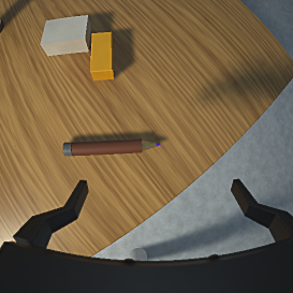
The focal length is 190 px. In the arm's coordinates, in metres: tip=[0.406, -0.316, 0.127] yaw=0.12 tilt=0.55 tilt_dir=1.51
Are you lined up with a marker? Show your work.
Marker: pixel (107, 147)
Where the gripper would land: (145, 176)
Gap right in the picture: about -0.049 m
Gap up in the picture: about 0.036 m
Picture right, in the arm's axes = (cos(yaw), sin(yaw)) = (cos(0.12), sin(0.12)) = (0.993, 0.120)
Picture up, in the arm's axes = (-sin(yaw), cos(yaw)) = (-0.120, 0.993)
Move = gap right * picture right + gap up * picture up = -0.049 * (0.993, 0.120) + 0.036 * (-0.120, 0.993) = (-0.053, 0.030) m
Goal = tip + move = (0.406, -0.316) + (-0.053, 0.030) = (0.353, -0.286) m
Distance to move = sqrt((-0.053)^2 + 0.030^2) = 0.061 m
Lined up (within 0.02 m)? 0.061 >= 0.02, so no
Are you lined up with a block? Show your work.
Block: pixel (102, 56)
Where the gripper would land: (145, 176)
Gap right in the picture: about -0.064 m
Gap up in the picture: about 0.158 m
Picture right, in the arm's axes = (cos(yaw), sin(yaw)) = (cos(0.12), sin(0.12)) = (0.993, 0.120)
Picture up, in the arm's axes = (-sin(yaw), cos(yaw)) = (-0.120, 0.993)
Move = gap right * picture right + gap up * picture up = -0.064 * (0.993, 0.120) + 0.158 * (-0.120, 0.993) = (-0.083, 0.149) m
Goal = tip + move = (0.406, -0.316) + (-0.083, 0.149) = (0.323, -0.167) m
Distance to move = sqrt((-0.083)^2 + 0.149^2) = 0.171 m
Lined up (within 0.02 m)? 0.171 >= 0.02, so no
